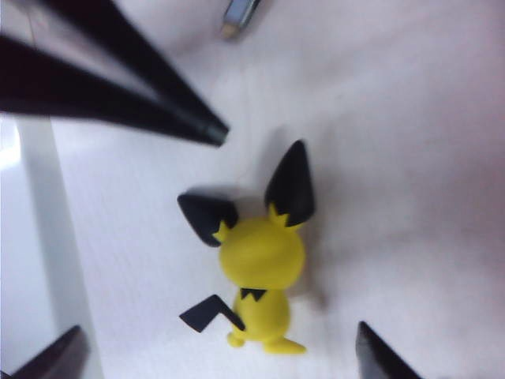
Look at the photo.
Q: how far r the fingers from the yellow mouse doll at <262, 252>
In centimeters, please. Leave out the unit.
A: 3.2
